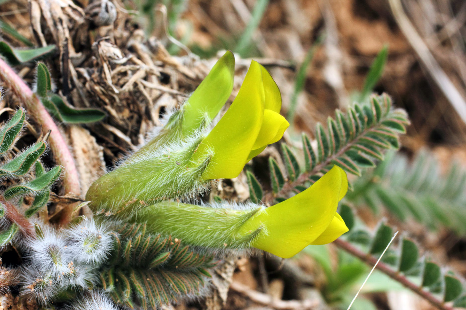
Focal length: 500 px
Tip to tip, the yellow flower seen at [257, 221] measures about 2.2 centimeters.
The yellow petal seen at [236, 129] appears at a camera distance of 5.0 centimeters.
